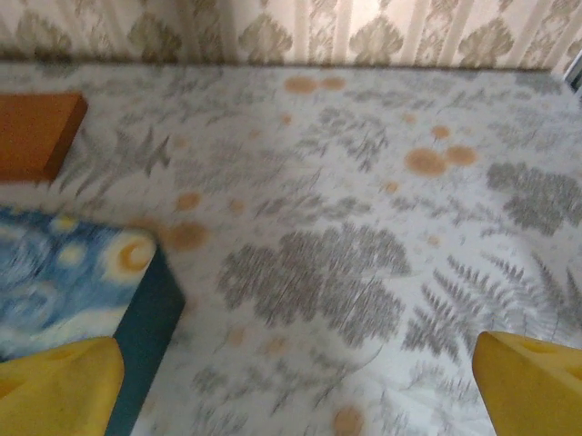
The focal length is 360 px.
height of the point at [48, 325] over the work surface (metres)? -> 0.075 m
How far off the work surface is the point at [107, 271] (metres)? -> 0.075 m
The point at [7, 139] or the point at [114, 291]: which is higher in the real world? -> The point at [114, 291]
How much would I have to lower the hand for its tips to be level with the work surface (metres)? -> 0.159 m
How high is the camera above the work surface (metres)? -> 0.255 m
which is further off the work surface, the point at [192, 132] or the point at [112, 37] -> The point at [112, 37]
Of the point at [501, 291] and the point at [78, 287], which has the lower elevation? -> The point at [501, 291]
